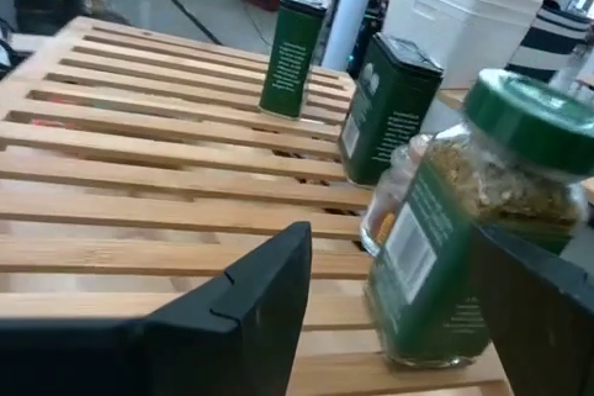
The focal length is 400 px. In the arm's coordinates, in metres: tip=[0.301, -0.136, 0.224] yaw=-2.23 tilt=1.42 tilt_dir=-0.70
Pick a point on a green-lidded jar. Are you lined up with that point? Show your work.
Green-lidded jar: pixel (447, 273)
Spot straight below the gripper: (326, 382)
Offset right in the picture ≈ 0.026 m
Offset up in the picture ≈ 0.012 m
Picture right, in the arm's axes = (cos(yaw), sin(yaw)) = (cos(-2.23), sin(-2.23)) = (-0.612, -0.790)
Picture up, in the arm's axes = (-sin(yaw), cos(yaw)) = (0.790, -0.612)
Move = offset right × picture right + offset up × picture up = 0.026 × (-0.612, -0.790) + 0.012 × (0.790, -0.612) = (-0.006, -0.028) m
New position = tip + move = (0.301, -0.136) + (-0.006, -0.028) = (0.295, -0.164) m
Length of the move = √((-0.006)² + (-0.028)²) = 0.029 m
Lined up (within 0.02 m)? 0.029 ≥ 0.02, so no
